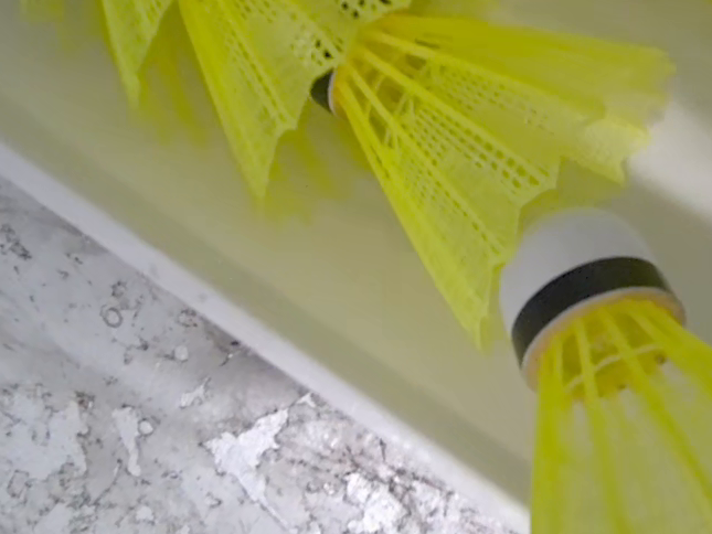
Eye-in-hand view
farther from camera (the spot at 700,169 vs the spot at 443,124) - The spot at 700,169
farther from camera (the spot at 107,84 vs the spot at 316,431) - The spot at 316,431
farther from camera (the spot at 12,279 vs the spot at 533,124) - The spot at 12,279
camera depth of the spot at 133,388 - 229 millimeters
